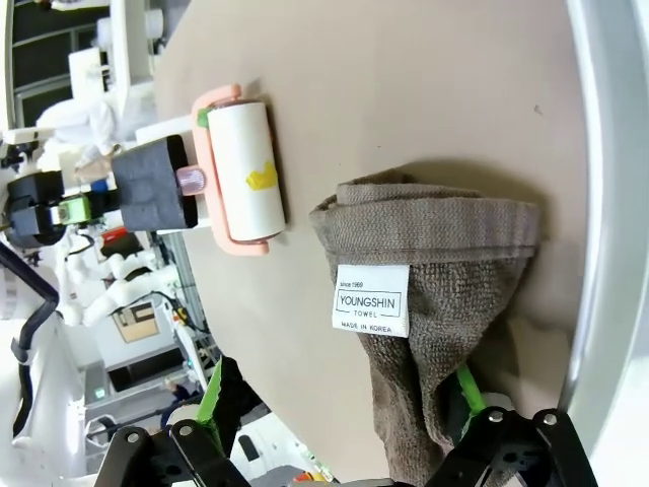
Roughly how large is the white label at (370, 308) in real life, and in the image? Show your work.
True size ≈ 2.2 cm
Opposite edges: (370, 266), (370, 333)
Size in the image = 333 - 266 = 67 px
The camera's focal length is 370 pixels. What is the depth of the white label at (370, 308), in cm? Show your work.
Depth = focal length * true size / size in the image = 370 * 2.2 / 67 = 12.1 cm
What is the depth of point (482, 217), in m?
0.10
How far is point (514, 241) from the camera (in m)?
0.10
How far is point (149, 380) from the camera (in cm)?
471.8
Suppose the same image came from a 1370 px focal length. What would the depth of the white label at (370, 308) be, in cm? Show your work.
Depth = focal length * true size / size in the image = 1370 * 2.2 / 67 = 45.0 cm
